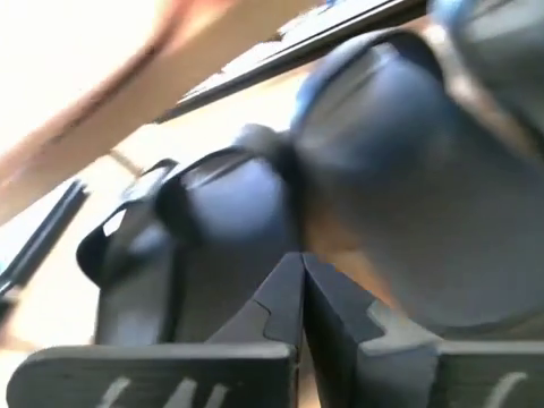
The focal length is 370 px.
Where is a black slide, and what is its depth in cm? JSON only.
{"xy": [491, 243], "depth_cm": 16.4}
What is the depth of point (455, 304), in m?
0.158
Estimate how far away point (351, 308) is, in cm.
7.1
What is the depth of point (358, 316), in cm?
6.8
